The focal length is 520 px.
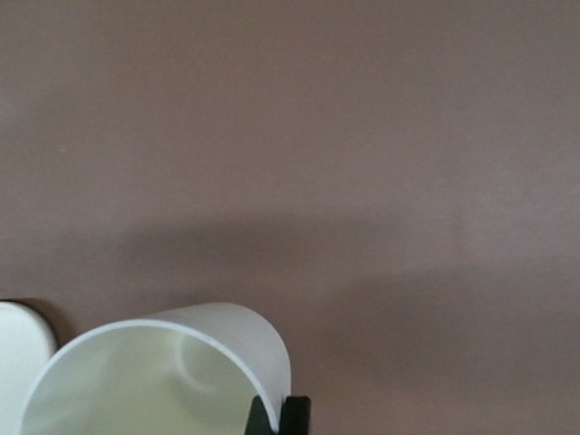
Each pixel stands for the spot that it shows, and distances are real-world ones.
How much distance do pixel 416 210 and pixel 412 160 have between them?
2.9 centimetres

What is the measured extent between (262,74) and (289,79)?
17mm

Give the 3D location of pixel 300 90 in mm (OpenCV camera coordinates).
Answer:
(6, -75, 309)

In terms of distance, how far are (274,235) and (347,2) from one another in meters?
0.144

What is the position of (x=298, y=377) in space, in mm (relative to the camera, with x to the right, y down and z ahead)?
(5, 95, 304)

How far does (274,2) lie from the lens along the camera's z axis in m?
0.313

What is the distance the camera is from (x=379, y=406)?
0.297m

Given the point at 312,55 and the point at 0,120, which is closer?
the point at 312,55

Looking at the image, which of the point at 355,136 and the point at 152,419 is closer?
the point at 152,419

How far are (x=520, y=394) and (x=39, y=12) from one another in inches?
14.59

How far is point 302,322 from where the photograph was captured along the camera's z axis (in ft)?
1.000

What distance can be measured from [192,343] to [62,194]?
0.512ft

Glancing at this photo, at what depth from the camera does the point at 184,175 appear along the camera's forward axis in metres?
0.318

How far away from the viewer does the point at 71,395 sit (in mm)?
159

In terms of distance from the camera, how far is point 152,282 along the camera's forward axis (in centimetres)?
31.9

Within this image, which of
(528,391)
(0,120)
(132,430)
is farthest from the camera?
(0,120)

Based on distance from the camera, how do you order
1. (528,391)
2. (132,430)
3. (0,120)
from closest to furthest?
1. (132,430)
2. (528,391)
3. (0,120)

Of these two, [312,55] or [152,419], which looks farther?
[312,55]

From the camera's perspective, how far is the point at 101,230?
0.325 meters

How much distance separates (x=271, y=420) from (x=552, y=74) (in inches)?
9.94

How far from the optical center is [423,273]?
0.295 meters

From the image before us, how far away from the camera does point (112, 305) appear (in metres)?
0.322

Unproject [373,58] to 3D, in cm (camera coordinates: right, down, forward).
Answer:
(4.9, -9.2, 30.3)
